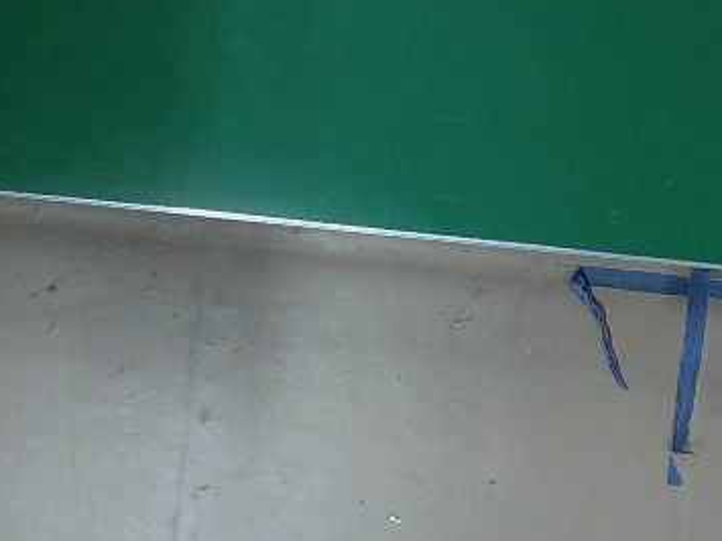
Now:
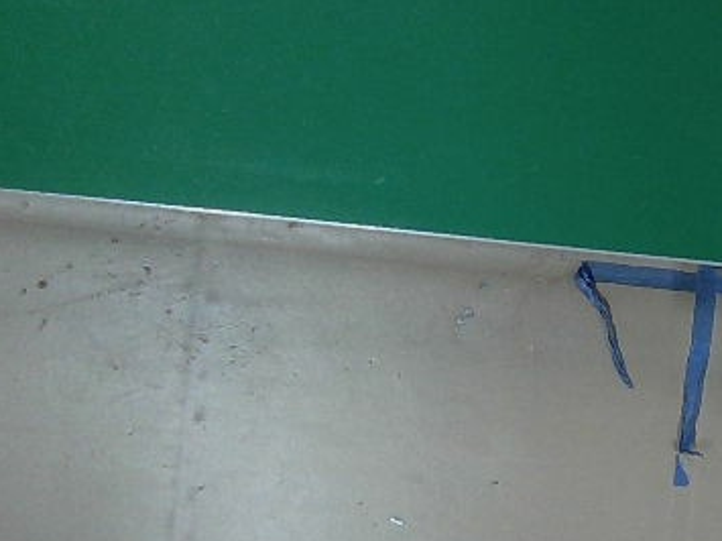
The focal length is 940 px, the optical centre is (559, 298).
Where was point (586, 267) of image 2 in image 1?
[582, 272]
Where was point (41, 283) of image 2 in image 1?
[51, 288]
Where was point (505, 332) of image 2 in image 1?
[503, 335]
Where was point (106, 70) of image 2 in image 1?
[119, 78]
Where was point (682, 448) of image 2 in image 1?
[675, 448]
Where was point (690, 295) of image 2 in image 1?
[683, 299]
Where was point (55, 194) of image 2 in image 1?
[68, 197]
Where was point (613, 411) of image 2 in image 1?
[608, 412]
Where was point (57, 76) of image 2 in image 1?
[72, 84]
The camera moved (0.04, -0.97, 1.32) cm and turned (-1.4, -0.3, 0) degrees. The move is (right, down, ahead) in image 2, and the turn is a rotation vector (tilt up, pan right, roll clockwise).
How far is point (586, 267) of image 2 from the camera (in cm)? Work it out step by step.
In image 1: (582, 272)
Lens distortion: small
Without the rotation = (582, 272) rotated by (1.4, 0.3, 0) degrees = (587, 249)
Shift in y = 249 − 267 = -18 px
Pixels from centre = 249 − 298 = -49 px
Depth = (focal length × move down − pixels from centre × move ahead) / shift = (940 × (-0.97) − (-49) × 1.32) / (-18) = (-911.8 − (-64.68)) / (-18) = -847.12 / (-18) = 47.1 cm
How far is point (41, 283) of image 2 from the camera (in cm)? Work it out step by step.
In image 1: (51, 288)
Lens distortion: small
Without the rotation = (51, 288) rotated by (1.4, 0.3, 0) degrees = (57, 265)
Shift in y = 265 − 283 = -18 px
Pixels from centre = 265 − 298 = -33 px
Depth = (focal length × move down − pixels from centre × move ahead) / shift = (940 × (-0.97) − (-33) × 1.32) / (-18) = (-911.8 − (-43.56)) / (-18) = -868.24 / (-18) = 48.2 cm
